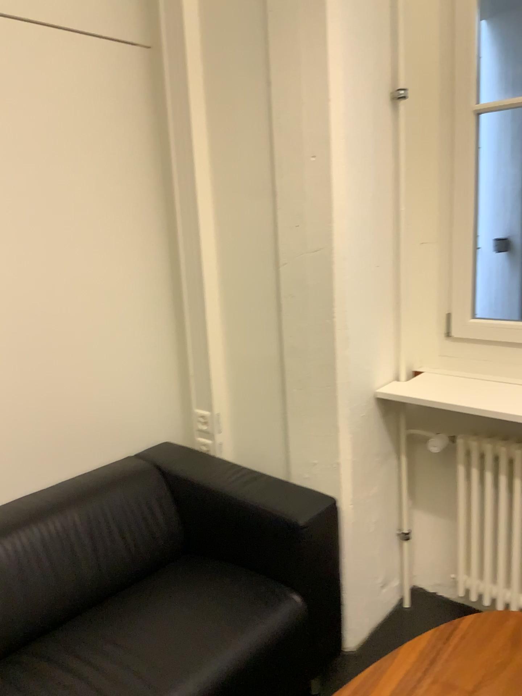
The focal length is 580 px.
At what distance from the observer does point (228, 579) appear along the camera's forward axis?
6.15 ft

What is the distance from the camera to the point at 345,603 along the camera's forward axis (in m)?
1.96

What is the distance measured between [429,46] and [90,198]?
1.27m

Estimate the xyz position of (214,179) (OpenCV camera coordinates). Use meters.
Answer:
(-0.16, -0.57, 2.06)

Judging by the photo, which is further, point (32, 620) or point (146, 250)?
point (146, 250)

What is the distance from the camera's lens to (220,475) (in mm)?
1980

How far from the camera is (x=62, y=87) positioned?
6.22 feet

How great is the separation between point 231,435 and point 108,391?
1.65 feet

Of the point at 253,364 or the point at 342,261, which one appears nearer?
the point at 342,261

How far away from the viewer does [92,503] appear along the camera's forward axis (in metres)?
1.88

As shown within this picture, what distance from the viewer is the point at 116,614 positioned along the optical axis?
1729mm

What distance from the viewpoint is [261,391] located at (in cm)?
215

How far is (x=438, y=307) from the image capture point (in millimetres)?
2184

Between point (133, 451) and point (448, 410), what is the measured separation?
1174mm

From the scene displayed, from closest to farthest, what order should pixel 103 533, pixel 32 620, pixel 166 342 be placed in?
pixel 32 620, pixel 103 533, pixel 166 342

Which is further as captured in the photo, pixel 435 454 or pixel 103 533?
pixel 435 454

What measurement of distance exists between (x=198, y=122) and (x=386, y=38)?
0.67 meters

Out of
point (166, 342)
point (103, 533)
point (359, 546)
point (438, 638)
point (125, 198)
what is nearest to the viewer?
point (438, 638)

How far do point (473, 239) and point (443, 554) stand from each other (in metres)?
1.23

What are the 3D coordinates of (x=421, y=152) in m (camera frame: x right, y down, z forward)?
(0.56, -0.65, 2.00)

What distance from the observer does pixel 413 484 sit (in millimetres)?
2188

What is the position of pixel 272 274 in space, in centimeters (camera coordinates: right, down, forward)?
(4, -23, 201)

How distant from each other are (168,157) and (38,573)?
1470mm
